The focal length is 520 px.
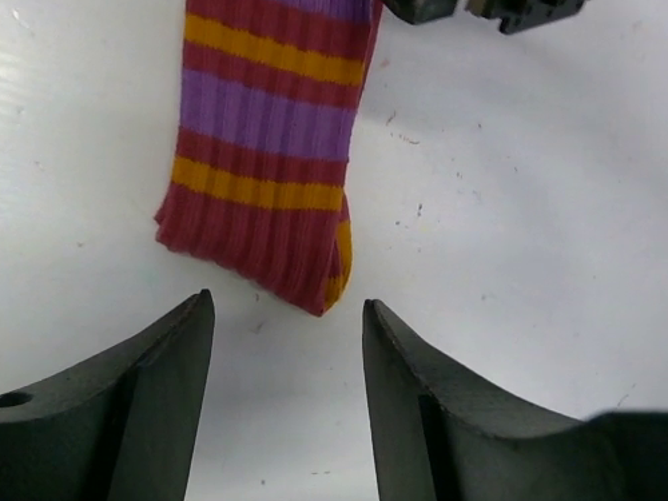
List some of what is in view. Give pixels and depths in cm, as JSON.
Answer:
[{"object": "socks", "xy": [270, 122], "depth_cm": 22.1}]

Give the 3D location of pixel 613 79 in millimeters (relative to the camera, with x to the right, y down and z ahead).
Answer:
(190, -117, 362)

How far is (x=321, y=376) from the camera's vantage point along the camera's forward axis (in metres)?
0.269

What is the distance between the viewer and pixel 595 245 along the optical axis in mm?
373

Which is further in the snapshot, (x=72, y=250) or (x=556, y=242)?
(x=556, y=242)

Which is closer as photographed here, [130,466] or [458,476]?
[458,476]

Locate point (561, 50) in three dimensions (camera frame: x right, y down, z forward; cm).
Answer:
(14.3, -12.6, 33.2)

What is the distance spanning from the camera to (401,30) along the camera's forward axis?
0.879ft

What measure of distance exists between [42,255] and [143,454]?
5.39 inches

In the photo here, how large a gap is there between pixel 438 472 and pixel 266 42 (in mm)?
187

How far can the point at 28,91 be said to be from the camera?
0.186 meters

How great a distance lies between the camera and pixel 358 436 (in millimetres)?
287

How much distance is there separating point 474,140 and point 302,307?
14.1 centimetres

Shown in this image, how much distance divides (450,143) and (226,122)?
136 millimetres

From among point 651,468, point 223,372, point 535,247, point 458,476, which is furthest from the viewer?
point 535,247

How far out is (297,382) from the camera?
26.2 cm

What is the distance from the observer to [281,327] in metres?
0.253

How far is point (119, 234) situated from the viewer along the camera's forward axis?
209 mm
